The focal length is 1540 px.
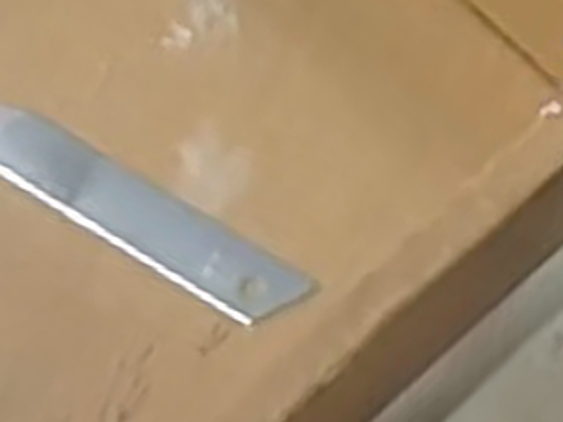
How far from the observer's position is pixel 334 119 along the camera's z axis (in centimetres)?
38.5

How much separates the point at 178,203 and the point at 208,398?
0.051 metres

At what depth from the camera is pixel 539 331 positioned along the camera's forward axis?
1.187 ft

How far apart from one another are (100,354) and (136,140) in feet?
0.181

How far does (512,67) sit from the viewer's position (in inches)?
14.76

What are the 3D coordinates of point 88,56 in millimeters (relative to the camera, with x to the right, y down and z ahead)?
(-49, -40, 402)

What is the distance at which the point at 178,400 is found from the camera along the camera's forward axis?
1.205 feet

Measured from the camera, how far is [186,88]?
15.55 inches

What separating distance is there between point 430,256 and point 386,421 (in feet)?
0.207

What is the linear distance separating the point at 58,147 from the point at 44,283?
3.5 cm

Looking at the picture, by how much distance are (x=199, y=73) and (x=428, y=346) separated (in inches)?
3.62

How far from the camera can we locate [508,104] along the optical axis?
373 millimetres

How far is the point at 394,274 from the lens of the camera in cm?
31.5

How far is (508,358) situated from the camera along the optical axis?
0.362 m

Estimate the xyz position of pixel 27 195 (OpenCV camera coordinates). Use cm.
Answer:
(-6.3, -0.4, 39.2)

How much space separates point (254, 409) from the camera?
0.310 metres

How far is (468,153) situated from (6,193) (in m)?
0.116

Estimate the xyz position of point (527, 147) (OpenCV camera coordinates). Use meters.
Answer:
(0.052, -0.013, 0.321)
